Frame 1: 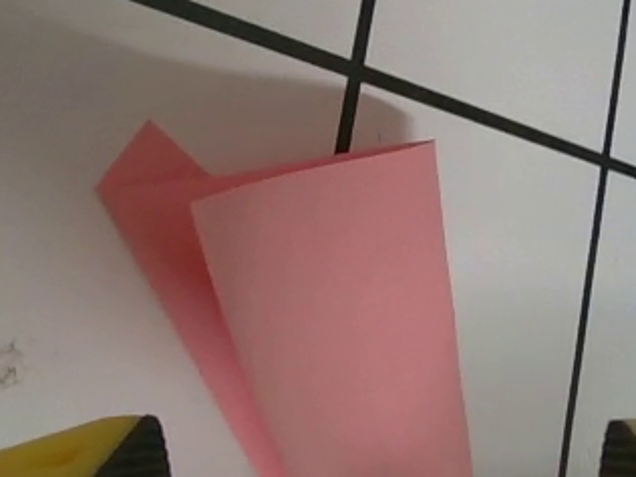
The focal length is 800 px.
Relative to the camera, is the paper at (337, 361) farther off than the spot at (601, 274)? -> no
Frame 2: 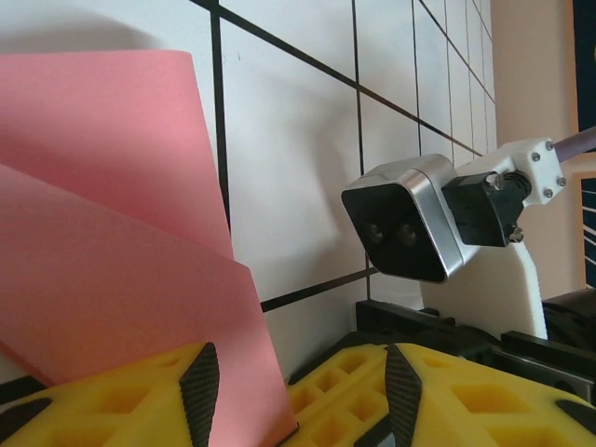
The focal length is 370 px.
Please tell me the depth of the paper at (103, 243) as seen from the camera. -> ~7.7 cm
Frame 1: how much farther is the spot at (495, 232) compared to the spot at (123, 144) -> ~6.2 cm
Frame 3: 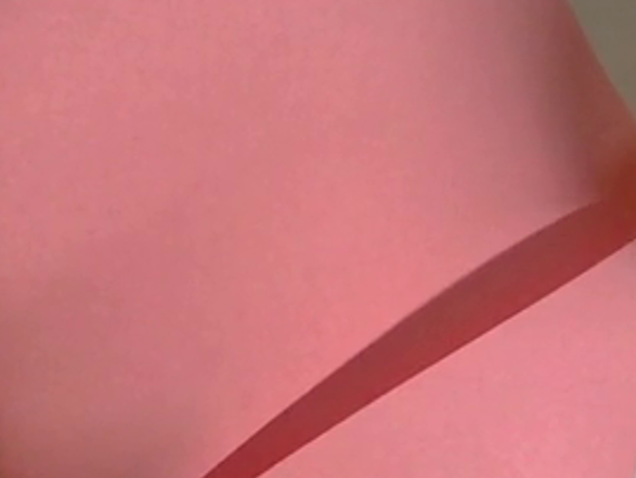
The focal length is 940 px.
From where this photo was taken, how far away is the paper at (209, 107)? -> ~10.3 cm
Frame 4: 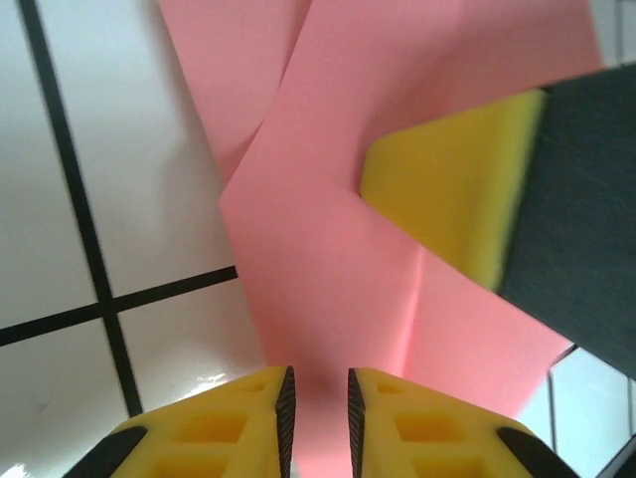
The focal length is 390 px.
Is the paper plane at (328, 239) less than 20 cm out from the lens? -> yes
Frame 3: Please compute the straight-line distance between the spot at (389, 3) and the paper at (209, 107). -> ~2.9 cm
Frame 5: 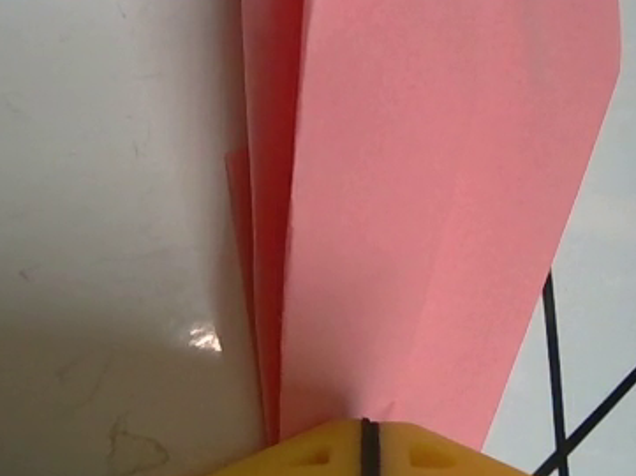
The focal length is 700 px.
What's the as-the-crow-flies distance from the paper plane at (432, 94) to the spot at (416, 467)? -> ~4.7 cm
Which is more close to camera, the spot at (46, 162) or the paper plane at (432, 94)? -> the spot at (46, 162)
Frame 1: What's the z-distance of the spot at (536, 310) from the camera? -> ~22.1 cm
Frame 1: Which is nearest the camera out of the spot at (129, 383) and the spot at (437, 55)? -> the spot at (129, 383)
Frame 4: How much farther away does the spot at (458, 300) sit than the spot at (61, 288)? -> ~4.2 cm
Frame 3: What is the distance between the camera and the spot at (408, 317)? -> ~11.3 cm
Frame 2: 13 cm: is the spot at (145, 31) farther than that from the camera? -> no
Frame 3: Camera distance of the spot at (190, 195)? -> ~10.0 cm
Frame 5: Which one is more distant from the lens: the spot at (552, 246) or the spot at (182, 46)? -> the spot at (552, 246)
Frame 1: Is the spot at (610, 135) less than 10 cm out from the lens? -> no
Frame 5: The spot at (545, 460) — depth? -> ~13.8 cm
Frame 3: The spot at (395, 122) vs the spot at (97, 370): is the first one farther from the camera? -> yes
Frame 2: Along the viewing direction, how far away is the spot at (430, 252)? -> ~12.7 cm
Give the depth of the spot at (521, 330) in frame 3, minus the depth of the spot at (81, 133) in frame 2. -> 4.4 cm
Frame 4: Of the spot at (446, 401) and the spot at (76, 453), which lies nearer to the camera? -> the spot at (446, 401)
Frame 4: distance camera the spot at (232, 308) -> ~12.0 cm
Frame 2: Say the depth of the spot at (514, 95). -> ~62.8 cm
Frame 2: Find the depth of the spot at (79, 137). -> ~7.7 cm
